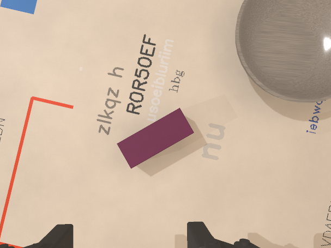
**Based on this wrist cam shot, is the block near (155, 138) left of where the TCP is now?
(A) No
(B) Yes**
(A)

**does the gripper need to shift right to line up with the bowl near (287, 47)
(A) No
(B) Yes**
(B)

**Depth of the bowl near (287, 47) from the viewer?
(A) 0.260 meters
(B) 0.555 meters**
(A)

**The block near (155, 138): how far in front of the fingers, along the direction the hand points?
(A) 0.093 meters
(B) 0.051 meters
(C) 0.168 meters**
(A)

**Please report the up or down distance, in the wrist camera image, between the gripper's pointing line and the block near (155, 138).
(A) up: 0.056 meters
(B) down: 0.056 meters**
(A)

